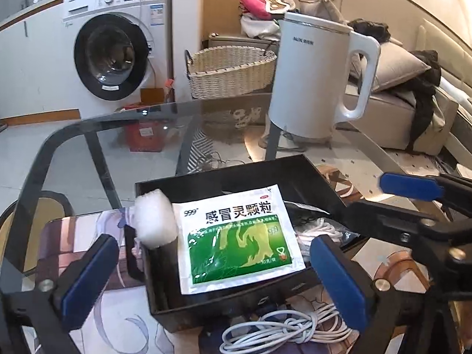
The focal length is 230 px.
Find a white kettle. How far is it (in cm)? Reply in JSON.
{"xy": [319, 79], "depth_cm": 34.1}
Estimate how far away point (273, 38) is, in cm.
114.9
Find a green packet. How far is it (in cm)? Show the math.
Pixel: (241, 238)
Edges: (177, 250), (293, 229)
Apparent size = sqrt((293 - 177)^2 + (250 - 229)^2) = 118 px
Physical size ≈ 8.4 cm
Depth = focal length * physical size / apparent size = 230 * 8.4 / 118 = 16.4 cm
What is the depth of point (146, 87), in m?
1.141
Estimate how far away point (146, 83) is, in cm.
113.0
